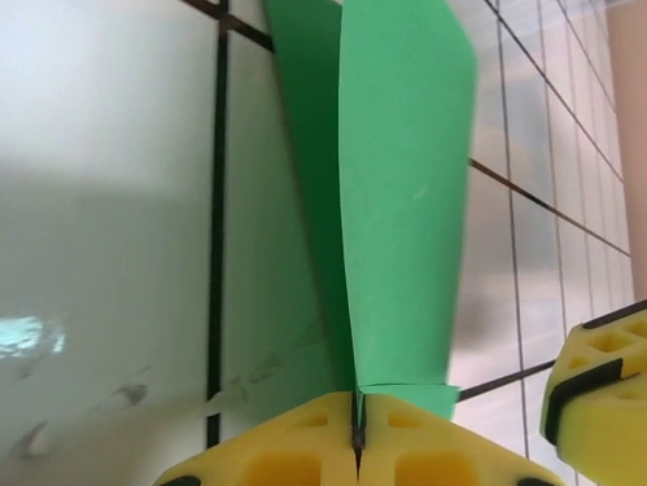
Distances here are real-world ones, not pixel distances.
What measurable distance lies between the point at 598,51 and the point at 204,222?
0.655m

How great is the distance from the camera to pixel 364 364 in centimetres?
10.9

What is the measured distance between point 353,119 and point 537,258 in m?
0.232

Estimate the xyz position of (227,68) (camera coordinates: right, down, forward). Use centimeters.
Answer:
(-2.2, -4.0, 11.7)

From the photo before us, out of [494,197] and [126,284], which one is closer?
[126,284]

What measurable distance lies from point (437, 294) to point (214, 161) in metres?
0.072

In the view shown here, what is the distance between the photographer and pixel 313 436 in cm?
7.6

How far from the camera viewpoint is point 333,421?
0.080m

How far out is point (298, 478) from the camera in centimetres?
7.3

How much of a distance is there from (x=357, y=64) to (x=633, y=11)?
0.805 metres

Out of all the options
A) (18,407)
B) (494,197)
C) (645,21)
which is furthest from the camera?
(645,21)

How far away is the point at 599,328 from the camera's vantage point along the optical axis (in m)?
0.148

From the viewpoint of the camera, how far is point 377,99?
116 mm

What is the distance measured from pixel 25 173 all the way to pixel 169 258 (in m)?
0.029

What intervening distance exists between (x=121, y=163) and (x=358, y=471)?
6.6 centimetres

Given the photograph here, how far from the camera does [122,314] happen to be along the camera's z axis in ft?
0.302

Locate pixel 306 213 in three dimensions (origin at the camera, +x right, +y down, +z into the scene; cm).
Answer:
(-0.4, -0.8, 13.4)

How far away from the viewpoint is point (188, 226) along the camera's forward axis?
0.344 ft

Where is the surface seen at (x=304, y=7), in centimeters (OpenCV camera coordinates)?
(-0.5, -6.5, 14.0)

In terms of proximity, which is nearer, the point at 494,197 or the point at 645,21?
the point at 494,197

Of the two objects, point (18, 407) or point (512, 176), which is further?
point (512, 176)

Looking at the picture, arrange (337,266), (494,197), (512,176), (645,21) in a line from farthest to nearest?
(645,21), (512,176), (494,197), (337,266)

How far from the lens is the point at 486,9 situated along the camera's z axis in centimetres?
27.0
